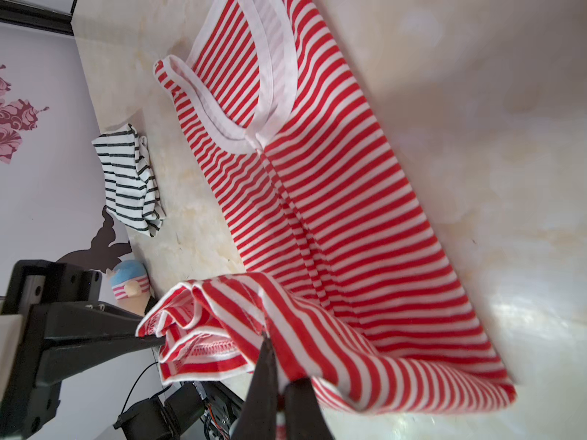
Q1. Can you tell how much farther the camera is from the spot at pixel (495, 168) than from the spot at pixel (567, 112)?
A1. Behind the spot at pixel (567, 112), at a greater camera distance, sits the spot at pixel (495, 168), by 0.02 metres.

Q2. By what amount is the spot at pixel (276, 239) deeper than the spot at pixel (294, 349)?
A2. With the spot at pixel (294, 349) set to zero depth, the spot at pixel (276, 239) sits at 0.16 metres.

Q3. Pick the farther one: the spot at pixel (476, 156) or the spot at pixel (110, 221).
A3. In this photo, of the spot at pixel (476, 156) and the spot at pixel (110, 221), the more distant one is the spot at pixel (110, 221).

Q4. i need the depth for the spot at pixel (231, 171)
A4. Measured from the camera, the spot at pixel (231, 171) is 0.27 metres away.

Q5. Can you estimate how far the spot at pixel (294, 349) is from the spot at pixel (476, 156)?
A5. The actual distance between the spot at pixel (476, 156) and the spot at pixel (294, 349) is close to 0.13 metres.

